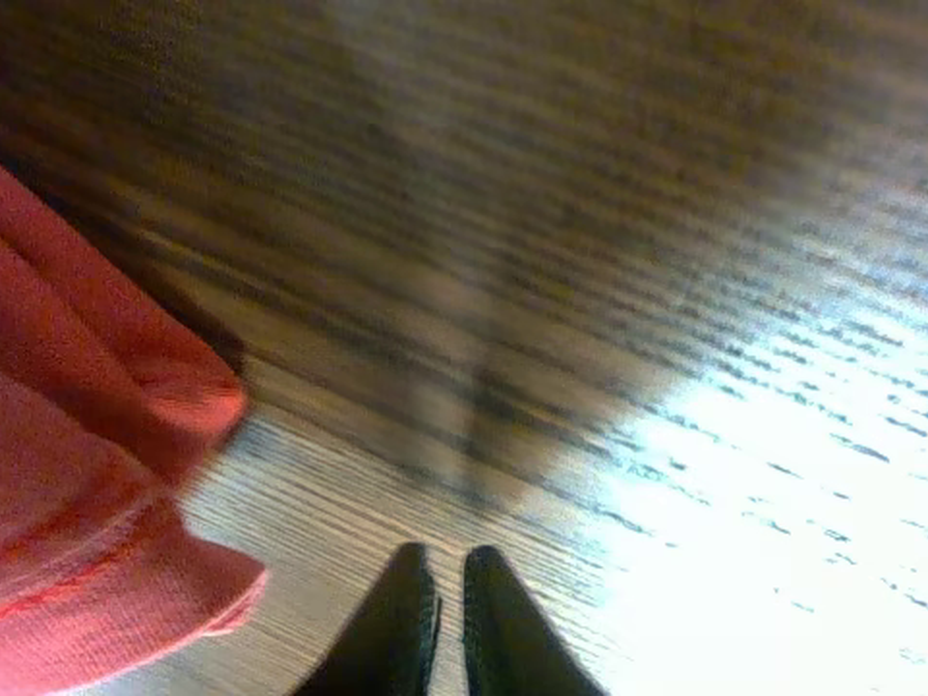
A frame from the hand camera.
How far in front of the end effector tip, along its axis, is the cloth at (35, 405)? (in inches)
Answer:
0.4 inches
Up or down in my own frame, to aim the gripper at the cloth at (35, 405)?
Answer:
up
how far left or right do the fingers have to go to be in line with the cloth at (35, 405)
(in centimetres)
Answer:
6.2 centimetres to the left
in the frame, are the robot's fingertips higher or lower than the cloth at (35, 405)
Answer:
lower
